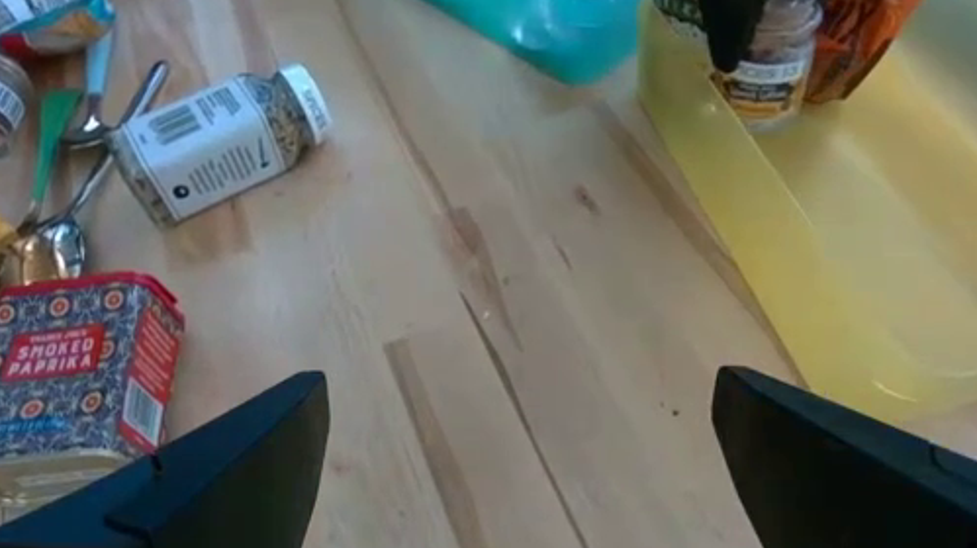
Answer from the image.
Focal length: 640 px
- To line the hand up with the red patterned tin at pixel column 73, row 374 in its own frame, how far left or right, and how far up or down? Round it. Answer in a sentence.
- Go 6 inches left and 2 inches down.
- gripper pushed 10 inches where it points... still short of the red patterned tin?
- no
